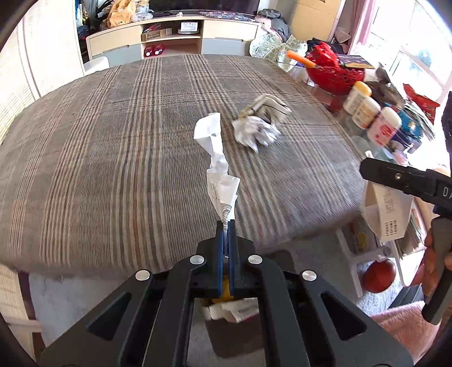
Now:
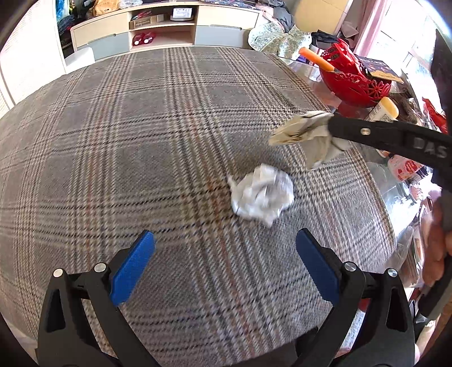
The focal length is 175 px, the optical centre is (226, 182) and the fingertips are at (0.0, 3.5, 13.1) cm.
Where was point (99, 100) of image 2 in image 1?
[141, 84]
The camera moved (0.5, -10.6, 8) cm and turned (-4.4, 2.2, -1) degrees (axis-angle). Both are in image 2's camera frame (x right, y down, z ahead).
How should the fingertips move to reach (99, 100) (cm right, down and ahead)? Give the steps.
Match in image 1: (141, 84)
Lens distortion: too large to triangulate
Depth by eye ≈ 19.0 cm
Right of the camera ≈ -19.3 cm
Down from the camera ≈ -12.4 cm
Offset = (right, down, depth) - fingertips = (-19.3, -12.4, 19.0) - (0.0, 3.5, 13.1) = (-19.3, -15.9, 5.9) cm
Between the fingers? no
